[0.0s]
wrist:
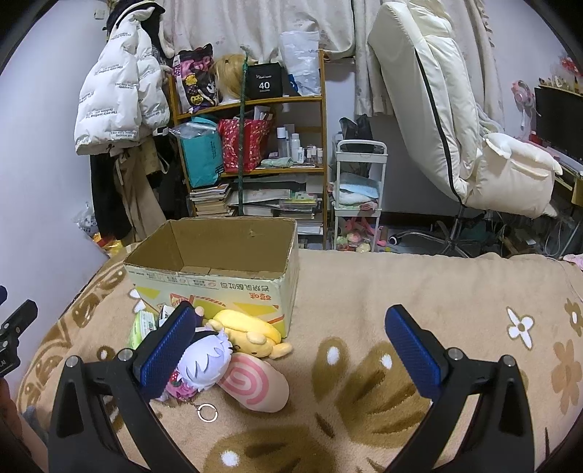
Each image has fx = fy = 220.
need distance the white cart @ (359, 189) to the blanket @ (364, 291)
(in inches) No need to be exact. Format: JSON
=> {"estimate_in": 25}
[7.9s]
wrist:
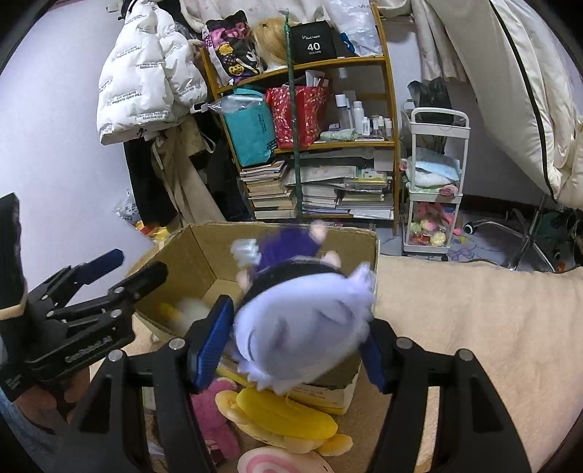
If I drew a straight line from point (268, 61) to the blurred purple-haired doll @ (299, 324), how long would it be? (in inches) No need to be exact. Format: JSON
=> {"estimate_in": 38}
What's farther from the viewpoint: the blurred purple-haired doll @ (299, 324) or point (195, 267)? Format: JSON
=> {"estimate": "point (195, 267)"}
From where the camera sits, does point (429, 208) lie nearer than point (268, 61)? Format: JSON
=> {"estimate": false}
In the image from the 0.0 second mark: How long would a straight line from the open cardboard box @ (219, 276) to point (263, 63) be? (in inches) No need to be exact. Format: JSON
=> {"estimate_in": 40}
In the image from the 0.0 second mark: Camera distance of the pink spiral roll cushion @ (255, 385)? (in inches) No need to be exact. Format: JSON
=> {"estimate_in": 8}
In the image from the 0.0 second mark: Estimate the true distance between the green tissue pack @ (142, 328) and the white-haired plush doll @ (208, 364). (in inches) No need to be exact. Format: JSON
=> {"estimate_in": 5}
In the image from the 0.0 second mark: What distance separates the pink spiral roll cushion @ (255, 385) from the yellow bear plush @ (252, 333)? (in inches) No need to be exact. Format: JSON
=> {"estimate_in": 2}
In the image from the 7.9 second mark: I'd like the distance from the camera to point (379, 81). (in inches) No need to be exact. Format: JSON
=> {"estimate_in": 30}
